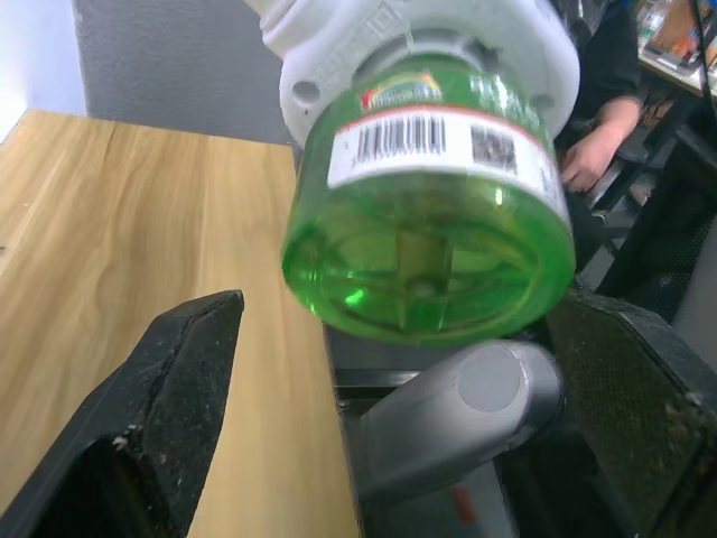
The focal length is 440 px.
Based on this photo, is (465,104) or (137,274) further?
(137,274)

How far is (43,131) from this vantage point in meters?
0.44

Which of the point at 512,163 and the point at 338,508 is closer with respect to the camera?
the point at 512,163

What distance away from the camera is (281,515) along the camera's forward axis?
0.25 meters

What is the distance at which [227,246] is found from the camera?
395 mm

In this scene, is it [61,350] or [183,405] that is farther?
[61,350]

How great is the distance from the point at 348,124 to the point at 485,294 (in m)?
0.04

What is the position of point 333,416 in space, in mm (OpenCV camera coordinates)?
(-18, 103, 305)

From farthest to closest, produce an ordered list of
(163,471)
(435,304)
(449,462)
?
(449,462), (435,304), (163,471)

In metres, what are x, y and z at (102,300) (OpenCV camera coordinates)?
(-0.186, 0.025, 0.319)

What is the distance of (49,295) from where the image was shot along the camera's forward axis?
12.21 inches

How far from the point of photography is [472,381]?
1.251ft

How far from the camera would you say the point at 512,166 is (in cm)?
7.0

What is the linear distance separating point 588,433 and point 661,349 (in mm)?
23

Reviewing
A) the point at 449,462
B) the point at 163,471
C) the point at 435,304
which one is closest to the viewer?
the point at 163,471

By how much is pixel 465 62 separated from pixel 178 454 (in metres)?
0.09

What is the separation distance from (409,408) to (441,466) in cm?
5.7

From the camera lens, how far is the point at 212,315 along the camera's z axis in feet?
0.27

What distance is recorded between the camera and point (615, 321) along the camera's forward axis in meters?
0.08

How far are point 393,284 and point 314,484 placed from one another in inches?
8.75

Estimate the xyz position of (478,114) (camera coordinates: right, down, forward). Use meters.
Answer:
(0.020, -0.025, 0.073)

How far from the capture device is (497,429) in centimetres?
35.6

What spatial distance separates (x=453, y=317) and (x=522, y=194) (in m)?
0.03
